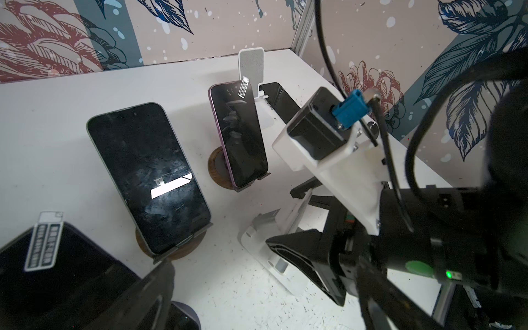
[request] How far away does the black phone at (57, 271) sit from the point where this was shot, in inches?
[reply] Approx. 4.0 inches
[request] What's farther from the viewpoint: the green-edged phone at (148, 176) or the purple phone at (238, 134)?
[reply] The purple phone
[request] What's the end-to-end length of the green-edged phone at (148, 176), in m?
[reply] Approx. 0.149 meters
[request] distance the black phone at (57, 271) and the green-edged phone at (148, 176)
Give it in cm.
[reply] Approx. 10.3 centimeters
